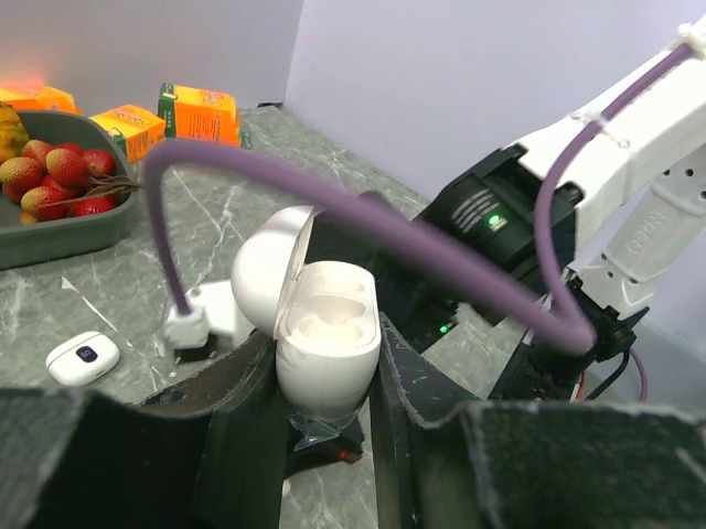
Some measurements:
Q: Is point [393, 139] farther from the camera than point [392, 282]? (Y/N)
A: Y
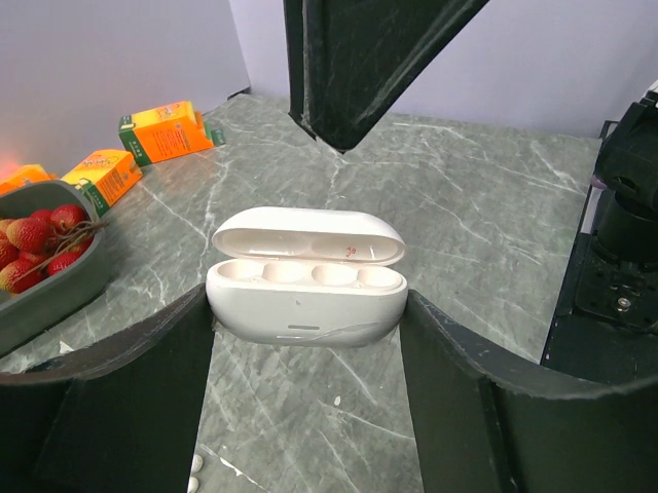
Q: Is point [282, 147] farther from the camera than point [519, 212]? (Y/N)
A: Y
